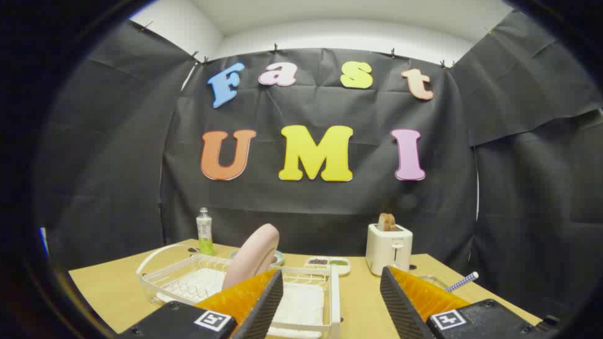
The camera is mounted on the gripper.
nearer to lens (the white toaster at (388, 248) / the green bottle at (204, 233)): The white toaster
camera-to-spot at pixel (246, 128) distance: 37.8 in
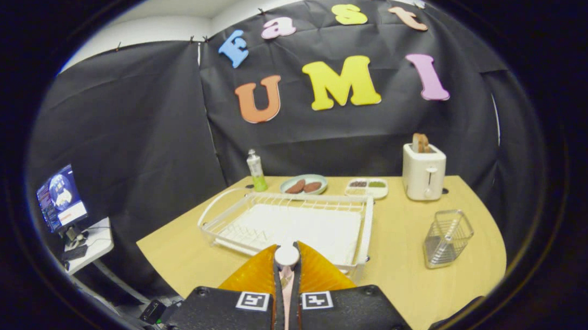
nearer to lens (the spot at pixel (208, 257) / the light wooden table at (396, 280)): The light wooden table at (396, 280)
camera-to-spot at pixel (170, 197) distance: 29.5 in
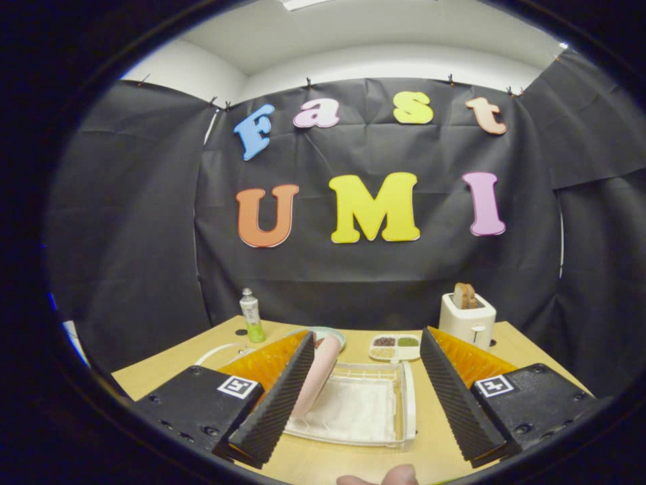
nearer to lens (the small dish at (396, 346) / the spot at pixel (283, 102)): The small dish at (396, 346)
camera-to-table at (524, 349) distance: 12.7 in
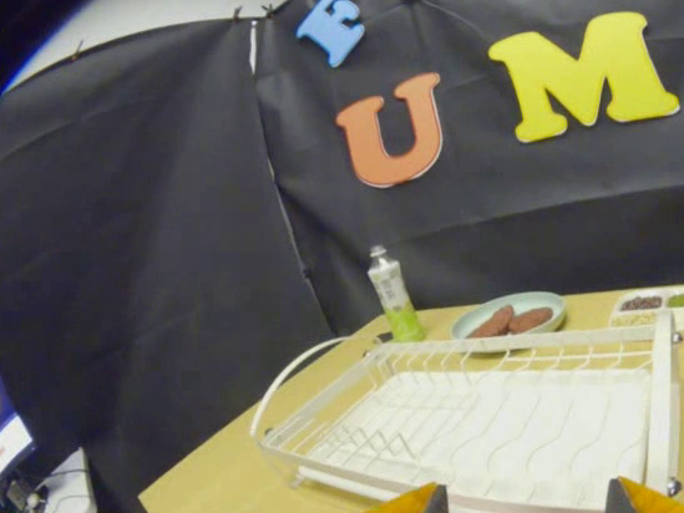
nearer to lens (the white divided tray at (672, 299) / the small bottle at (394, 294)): The white divided tray
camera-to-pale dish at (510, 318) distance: 25.2 in
